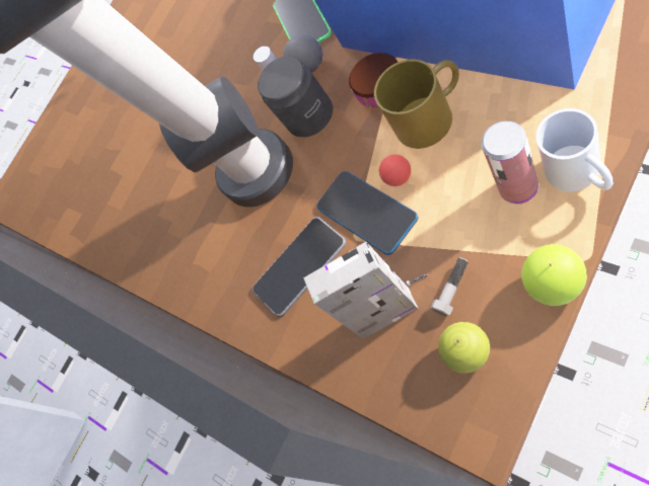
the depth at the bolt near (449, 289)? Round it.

I'd say 86 cm.

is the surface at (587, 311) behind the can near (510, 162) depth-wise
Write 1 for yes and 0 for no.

1

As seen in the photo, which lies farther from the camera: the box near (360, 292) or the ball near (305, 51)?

The ball is the farther one.

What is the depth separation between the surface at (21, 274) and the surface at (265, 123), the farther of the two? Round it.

Something like 75 cm.

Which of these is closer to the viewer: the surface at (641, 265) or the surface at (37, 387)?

The surface at (641, 265) is in front.

